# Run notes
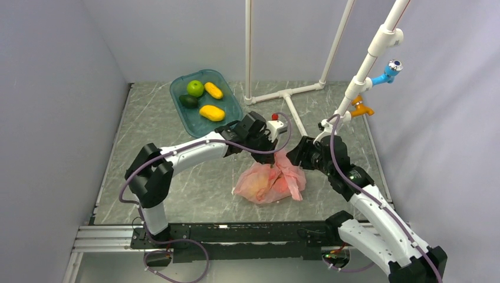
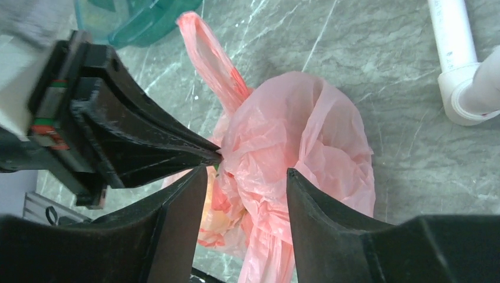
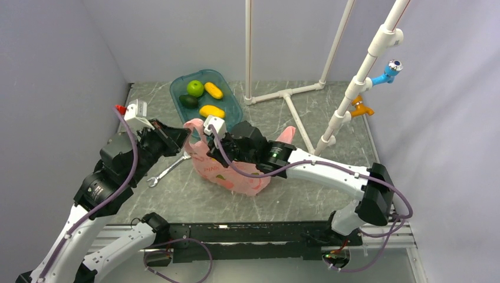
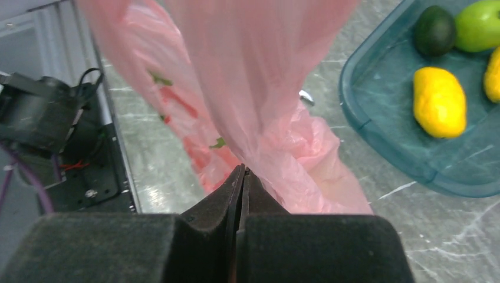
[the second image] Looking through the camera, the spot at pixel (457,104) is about 20 cm away.
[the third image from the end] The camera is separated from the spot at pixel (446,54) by 22 cm.
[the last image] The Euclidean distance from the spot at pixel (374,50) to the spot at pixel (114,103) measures 42 cm.
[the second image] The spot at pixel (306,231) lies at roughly 9 cm from the camera.
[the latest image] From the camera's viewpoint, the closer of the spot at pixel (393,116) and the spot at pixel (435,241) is the spot at pixel (435,241).
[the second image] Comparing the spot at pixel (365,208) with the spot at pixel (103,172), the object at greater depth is the spot at pixel (365,208).
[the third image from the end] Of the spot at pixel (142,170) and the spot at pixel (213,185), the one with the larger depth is the spot at pixel (213,185).
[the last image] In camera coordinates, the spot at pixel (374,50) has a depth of 39 cm.
